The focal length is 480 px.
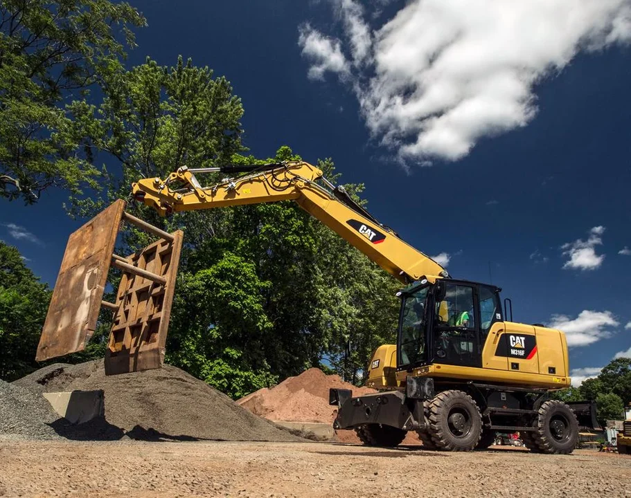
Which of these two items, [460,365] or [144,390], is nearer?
[460,365]

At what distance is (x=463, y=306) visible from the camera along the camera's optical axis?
10.5m

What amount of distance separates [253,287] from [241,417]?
941 cm

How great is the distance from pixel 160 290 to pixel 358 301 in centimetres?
2293

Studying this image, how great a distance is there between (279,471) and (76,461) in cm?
213

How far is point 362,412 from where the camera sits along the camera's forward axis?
34.2 feet

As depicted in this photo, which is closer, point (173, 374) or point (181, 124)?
point (173, 374)

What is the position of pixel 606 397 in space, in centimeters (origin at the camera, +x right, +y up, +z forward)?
(4095, -2091, 6719)

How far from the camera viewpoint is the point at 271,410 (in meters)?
17.3

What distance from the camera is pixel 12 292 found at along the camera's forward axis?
68.9 ft

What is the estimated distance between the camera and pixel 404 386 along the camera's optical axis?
1093 cm

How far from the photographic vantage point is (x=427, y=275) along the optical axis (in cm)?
1104

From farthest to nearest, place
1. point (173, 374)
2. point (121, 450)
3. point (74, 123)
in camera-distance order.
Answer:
point (74, 123)
point (173, 374)
point (121, 450)

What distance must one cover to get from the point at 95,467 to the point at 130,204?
21.1 m

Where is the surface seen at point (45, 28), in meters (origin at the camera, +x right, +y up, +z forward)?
(-9.72, 7.94, 17.17)

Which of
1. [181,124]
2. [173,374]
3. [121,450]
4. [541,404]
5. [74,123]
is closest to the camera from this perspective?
[121,450]

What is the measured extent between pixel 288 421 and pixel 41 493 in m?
13.1

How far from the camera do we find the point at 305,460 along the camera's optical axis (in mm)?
6176

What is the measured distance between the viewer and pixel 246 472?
499 centimetres

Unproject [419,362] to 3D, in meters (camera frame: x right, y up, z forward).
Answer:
(2.22, -2.43, 10.18)

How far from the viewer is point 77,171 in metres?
16.6

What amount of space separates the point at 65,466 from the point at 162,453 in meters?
1.95

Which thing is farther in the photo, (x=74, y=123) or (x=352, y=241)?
(x=74, y=123)
